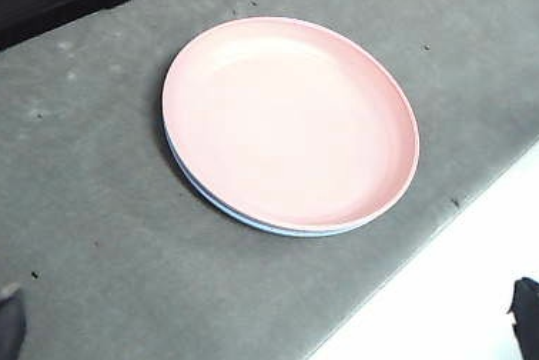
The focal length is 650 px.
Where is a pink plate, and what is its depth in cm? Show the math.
Position in the image: (285, 119)
Endpoints: (171, 64), (409, 183)
Apparent size = √((409 - 171)² + (183 - 64)²) = 266 px
Real size ≈ 20.3 cm
Depth = focal length × real size / apparent size = 650 × 20.3 / 266 = 49.6 cm
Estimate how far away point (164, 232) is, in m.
0.457
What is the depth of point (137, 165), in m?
0.479
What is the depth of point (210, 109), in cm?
50.7
